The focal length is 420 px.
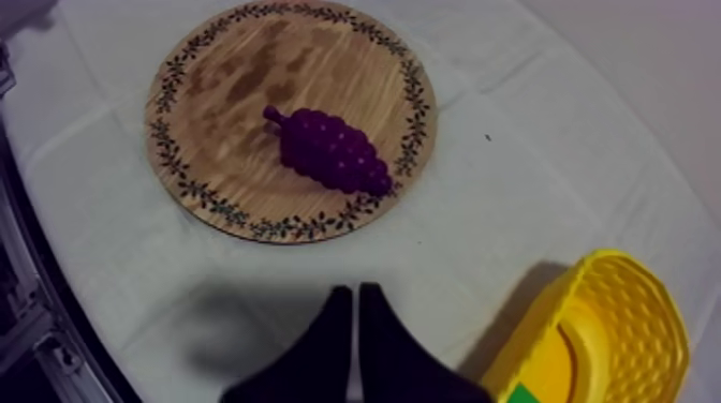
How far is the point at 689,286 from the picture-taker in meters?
0.43

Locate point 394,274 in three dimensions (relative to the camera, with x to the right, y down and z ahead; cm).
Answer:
(2.0, 6.4, 37.1)

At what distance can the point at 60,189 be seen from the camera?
0.33m

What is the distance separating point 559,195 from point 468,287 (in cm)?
15.7

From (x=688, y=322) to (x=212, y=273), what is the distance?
56.8cm

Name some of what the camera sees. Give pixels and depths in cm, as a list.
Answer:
- basket [633,312]: 34.7 cm
- grapes [330,150]: 34.7 cm
- board [215,95]: 39.8 cm

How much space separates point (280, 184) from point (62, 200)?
227 millimetres

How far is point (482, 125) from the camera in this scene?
44.3 cm

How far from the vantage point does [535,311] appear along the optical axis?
0.32m

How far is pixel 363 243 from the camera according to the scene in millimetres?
374

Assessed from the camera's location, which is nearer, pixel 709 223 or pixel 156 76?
pixel 156 76

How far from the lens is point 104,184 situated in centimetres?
34.3

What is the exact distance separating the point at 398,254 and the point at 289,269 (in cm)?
9.9

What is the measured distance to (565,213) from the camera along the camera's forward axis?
0.43m

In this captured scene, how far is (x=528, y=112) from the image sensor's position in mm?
463

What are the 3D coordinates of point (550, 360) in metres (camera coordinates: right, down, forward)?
(0.178, 0.157, 0.368)
